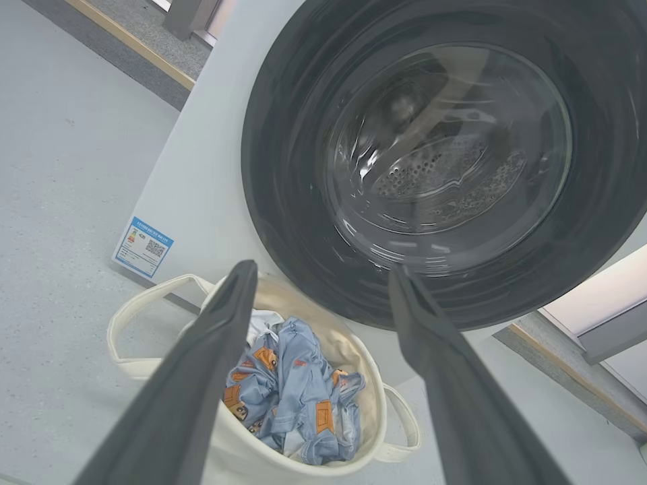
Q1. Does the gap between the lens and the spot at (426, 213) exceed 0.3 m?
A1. yes

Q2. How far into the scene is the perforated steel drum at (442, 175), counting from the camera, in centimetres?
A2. 46.2 cm

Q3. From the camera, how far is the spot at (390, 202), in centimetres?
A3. 49.2 cm

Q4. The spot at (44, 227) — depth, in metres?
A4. 0.576 m

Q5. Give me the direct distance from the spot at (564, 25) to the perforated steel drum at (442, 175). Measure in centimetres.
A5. 20.7 cm

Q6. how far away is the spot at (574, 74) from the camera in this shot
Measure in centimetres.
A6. 34.4 cm

